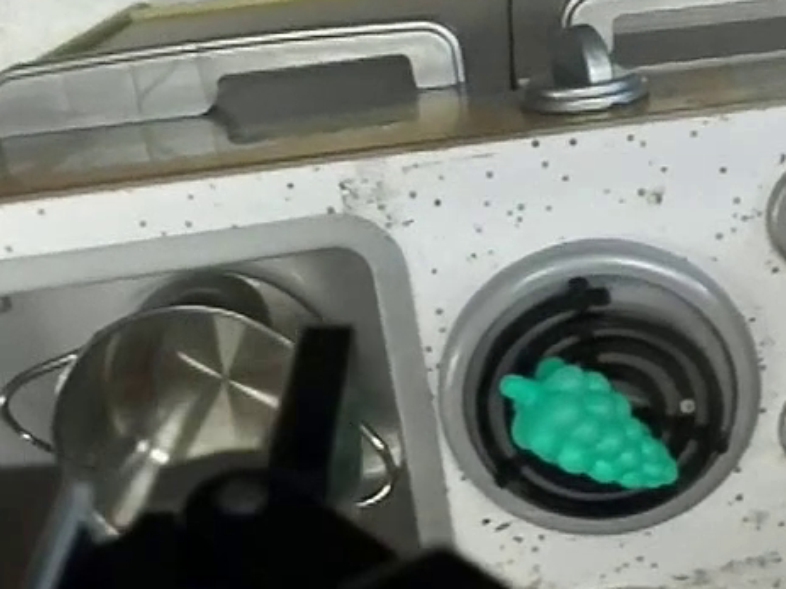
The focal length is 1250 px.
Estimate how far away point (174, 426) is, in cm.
56.5
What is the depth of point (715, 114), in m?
0.49
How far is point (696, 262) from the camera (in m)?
0.50
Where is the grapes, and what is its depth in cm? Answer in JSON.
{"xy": [584, 426], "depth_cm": 47.4}
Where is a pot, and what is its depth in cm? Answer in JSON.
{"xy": [162, 375], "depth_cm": 55.8}
